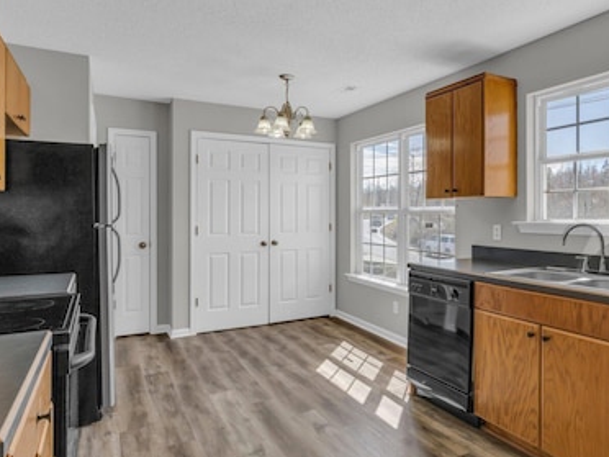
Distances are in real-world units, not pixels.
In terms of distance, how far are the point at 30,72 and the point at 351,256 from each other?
333 centimetres

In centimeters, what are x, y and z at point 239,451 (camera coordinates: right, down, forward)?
(-32, 120, 268)

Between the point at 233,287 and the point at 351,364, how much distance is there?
180 cm

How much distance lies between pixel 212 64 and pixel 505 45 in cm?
223

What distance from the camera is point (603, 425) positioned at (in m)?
1.95

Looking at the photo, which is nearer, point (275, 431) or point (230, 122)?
point (275, 431)

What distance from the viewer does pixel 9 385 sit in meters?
1.14

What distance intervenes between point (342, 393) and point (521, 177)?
1.97 m

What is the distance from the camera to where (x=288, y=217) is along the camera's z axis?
18.1 ft

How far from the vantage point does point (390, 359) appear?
13.3ft

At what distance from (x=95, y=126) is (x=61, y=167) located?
1891 mm

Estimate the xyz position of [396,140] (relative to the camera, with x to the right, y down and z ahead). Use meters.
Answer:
(0.96, -0.90, 4.66)

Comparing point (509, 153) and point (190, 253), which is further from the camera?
point (190, 253)

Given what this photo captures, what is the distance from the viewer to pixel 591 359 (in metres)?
2.00

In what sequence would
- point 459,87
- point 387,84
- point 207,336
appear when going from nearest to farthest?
point 459,87 → point 387,84 → point 207,336

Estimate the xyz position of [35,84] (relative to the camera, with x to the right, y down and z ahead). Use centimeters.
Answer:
(-184, -102, 363)

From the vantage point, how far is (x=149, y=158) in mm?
5202

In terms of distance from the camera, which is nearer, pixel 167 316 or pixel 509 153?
pixel 509 153

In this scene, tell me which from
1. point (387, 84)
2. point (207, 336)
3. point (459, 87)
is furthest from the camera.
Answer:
point (207, 336)

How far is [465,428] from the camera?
2.75 m

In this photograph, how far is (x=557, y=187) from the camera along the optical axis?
2.90 m

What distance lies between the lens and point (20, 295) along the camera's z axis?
2.28m

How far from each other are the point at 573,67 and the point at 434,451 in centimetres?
242
